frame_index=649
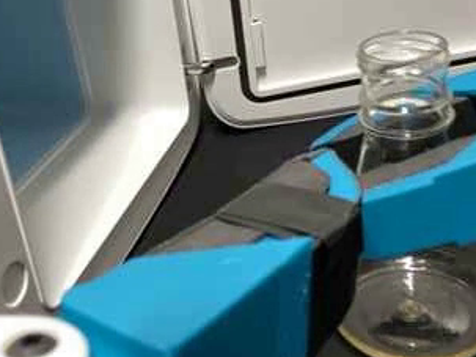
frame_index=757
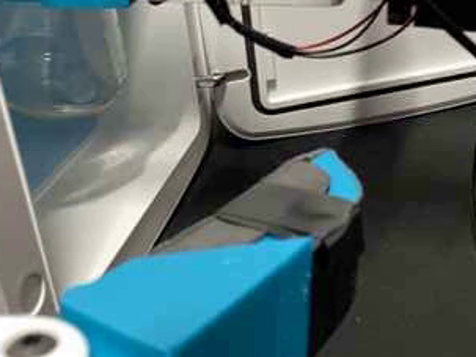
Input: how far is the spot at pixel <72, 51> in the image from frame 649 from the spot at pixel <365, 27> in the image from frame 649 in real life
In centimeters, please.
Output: 20.8 cm
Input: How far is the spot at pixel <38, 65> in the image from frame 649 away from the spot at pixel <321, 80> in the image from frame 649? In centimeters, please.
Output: 19.7 cm
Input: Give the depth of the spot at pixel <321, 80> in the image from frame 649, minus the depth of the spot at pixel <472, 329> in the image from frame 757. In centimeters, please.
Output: 17.1 cm
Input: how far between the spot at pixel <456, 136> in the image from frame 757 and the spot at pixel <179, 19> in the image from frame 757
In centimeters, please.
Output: 20.7 cm
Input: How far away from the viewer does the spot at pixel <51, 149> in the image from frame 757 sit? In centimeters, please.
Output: 46.0 cm
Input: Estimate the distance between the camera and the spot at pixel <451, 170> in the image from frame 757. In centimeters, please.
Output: 45.2 cm
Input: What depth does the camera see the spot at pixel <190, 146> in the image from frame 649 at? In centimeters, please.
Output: 49.5 cm
